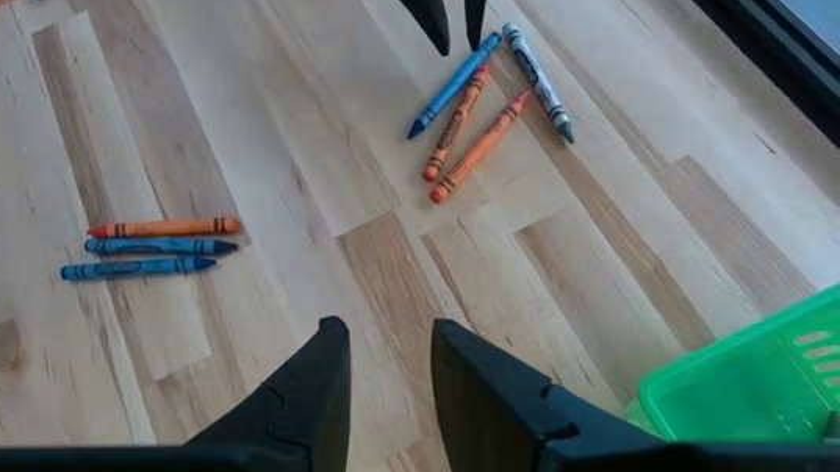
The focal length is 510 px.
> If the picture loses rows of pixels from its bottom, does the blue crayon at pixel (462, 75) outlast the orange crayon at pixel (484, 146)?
Yes
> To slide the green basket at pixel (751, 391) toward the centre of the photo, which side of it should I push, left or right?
Right
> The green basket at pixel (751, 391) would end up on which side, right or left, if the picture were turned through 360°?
Right
